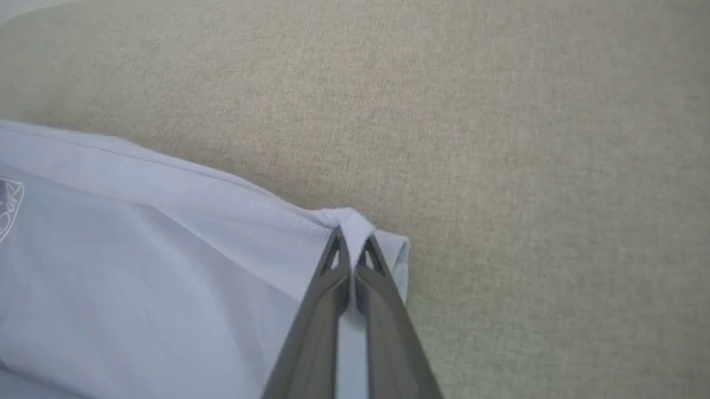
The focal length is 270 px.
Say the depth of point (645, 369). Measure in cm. ~11.4 cm
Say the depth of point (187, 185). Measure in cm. ~15.9 cm
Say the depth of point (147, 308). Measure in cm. ~15.7 cm
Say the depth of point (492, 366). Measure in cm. ~12.4 cm
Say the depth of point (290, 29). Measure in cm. ~21.7 cm
